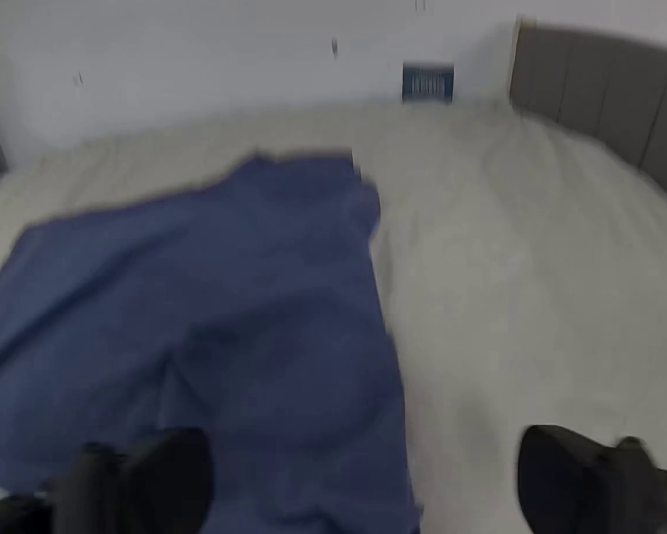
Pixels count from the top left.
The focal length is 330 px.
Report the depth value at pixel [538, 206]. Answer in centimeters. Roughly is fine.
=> 38 centimeters
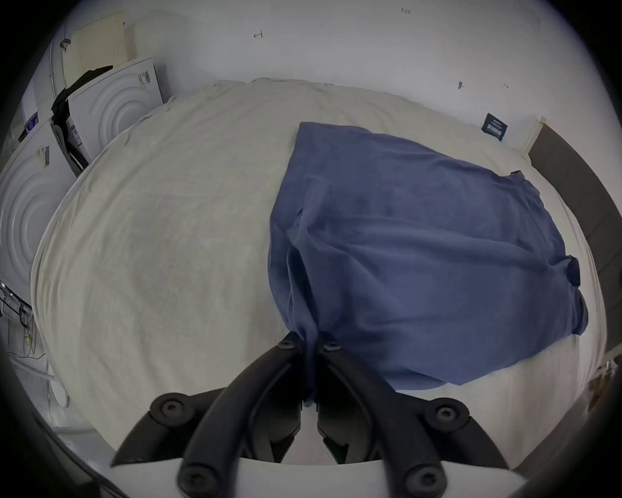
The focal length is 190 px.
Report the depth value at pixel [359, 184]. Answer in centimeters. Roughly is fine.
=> 22 centimeters
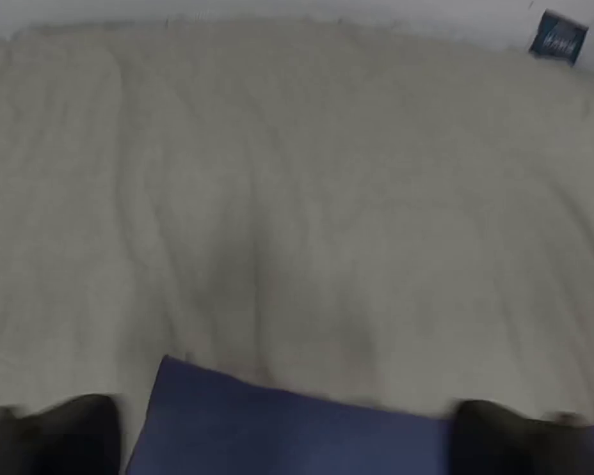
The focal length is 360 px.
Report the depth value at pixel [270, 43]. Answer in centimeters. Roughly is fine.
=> 49 centimeters
